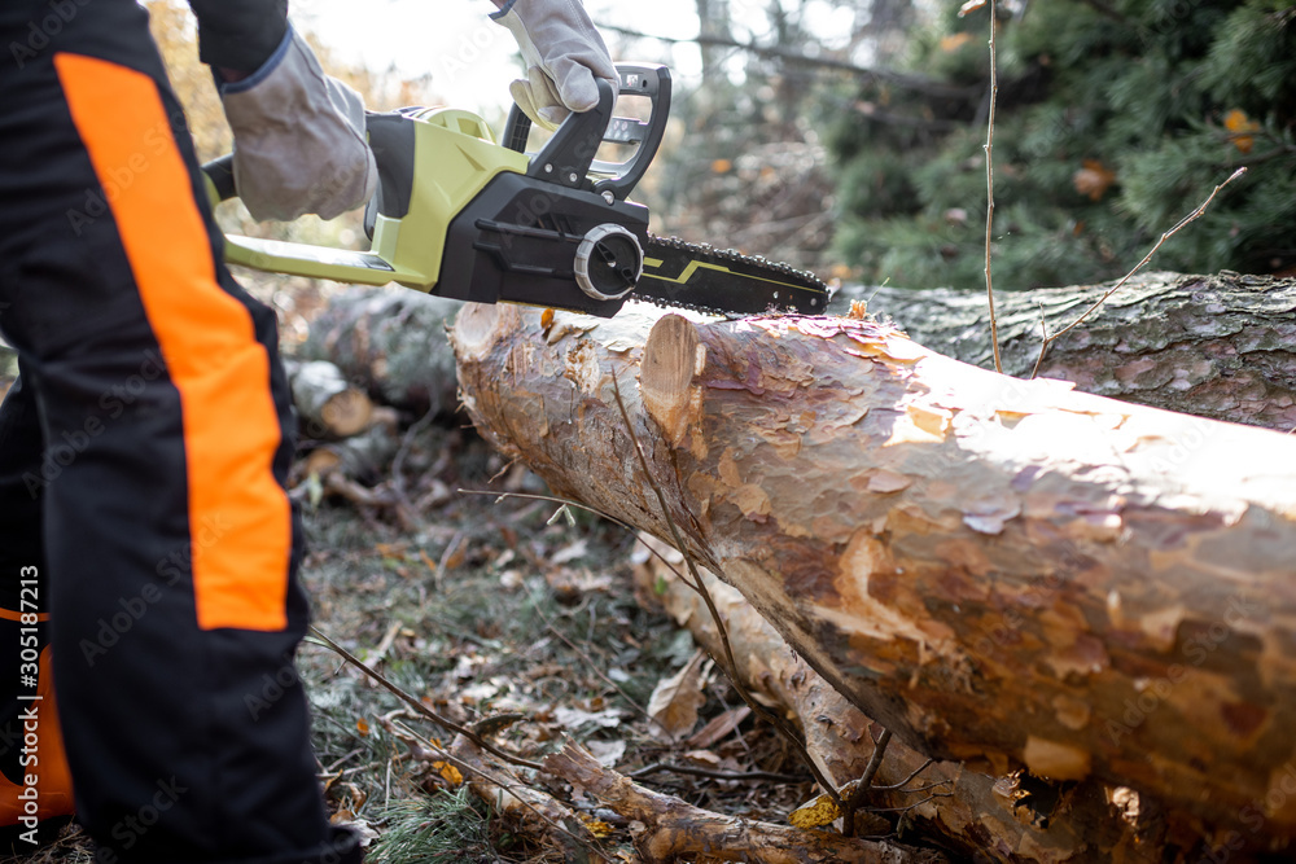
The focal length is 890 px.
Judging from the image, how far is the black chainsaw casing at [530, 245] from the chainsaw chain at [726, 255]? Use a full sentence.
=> As the crow flies, the black chainsaw casing at [530, 245] to the chainsaw chain at [726, 255] is 24.6 cm.
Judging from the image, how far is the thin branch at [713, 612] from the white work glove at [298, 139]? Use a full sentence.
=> As the crow flies, the thin branch at [713, 612] to the white work glove at [298, 139] is 52.7 cm.
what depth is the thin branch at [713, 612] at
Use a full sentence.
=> The estimated depth of the thin branch at [713, 612] from the camera is 77.9 cm.
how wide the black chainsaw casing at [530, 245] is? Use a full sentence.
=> For the black chainsaw casing at [530, 245], the width is 13.0 cm.
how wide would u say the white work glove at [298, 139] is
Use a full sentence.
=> The width across the white work glove at [298, 139] works out to 10.9 cm.
